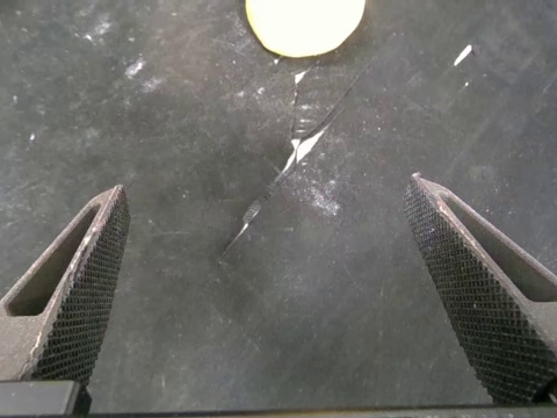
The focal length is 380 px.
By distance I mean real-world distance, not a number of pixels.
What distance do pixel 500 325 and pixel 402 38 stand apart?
0.249 m

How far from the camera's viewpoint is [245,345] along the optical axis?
213mm

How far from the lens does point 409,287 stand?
24.5cm

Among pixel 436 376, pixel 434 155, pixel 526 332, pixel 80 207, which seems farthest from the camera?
pixel 434 155

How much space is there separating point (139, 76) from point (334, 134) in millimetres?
131

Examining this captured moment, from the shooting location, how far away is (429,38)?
287 mm

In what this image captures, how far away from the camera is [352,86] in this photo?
0.863 ft

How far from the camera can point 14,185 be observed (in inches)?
7.78

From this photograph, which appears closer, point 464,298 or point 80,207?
point 464,298

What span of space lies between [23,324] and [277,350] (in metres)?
0.170

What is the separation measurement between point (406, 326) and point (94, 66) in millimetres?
252

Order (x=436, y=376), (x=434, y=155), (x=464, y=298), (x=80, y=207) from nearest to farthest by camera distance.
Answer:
1. (x=464, y=298)
2. (x=80, y=207)
3. (x=436, y=376)
4. (x=434, y=155)

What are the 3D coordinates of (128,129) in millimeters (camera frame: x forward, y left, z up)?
(220, 92, 49)

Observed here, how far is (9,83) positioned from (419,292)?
283 mm

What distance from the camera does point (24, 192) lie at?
0.198 metres

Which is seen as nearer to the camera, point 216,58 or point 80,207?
point 80,207

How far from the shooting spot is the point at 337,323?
0.751 feet

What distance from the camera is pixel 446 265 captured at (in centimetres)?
10.5

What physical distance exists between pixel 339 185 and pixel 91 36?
18.5 cm

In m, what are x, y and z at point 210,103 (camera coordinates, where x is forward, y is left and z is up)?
(0.236, 0.044, 0.067)

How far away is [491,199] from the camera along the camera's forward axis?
0.272m

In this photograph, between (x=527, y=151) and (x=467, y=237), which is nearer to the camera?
(x=467, y=237)

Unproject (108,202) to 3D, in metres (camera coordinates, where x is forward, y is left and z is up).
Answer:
(0.099, 0.047, 0.002)
